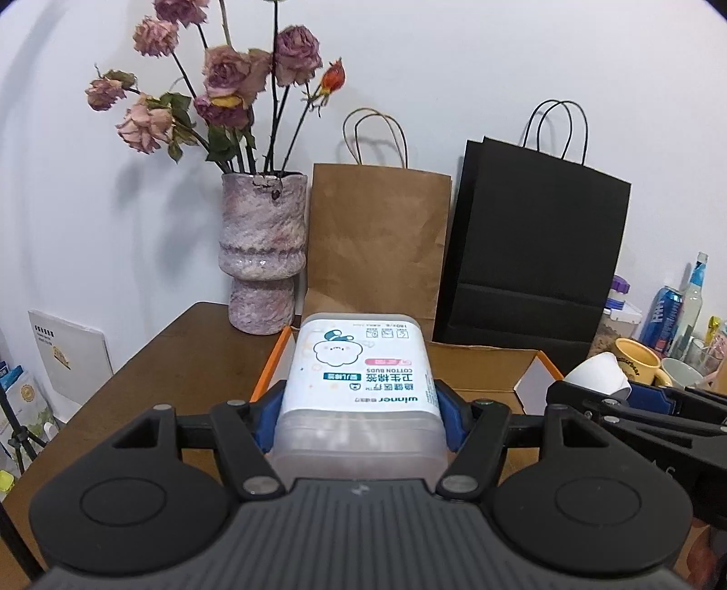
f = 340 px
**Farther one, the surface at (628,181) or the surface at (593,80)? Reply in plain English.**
Probably the surface at (628,181).

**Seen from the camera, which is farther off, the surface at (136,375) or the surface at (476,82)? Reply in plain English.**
That would be the surface at (476,82).

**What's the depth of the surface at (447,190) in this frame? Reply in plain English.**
Maybe 45.6 centimeters.

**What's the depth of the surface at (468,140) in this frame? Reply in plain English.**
Its depth is about 44.9 centimeters.

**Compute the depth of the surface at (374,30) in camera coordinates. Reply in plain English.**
Roughly 40.6 centimeters from the viewpoint.

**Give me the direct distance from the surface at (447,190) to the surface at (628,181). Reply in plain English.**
About 37.2 centimeters apart.

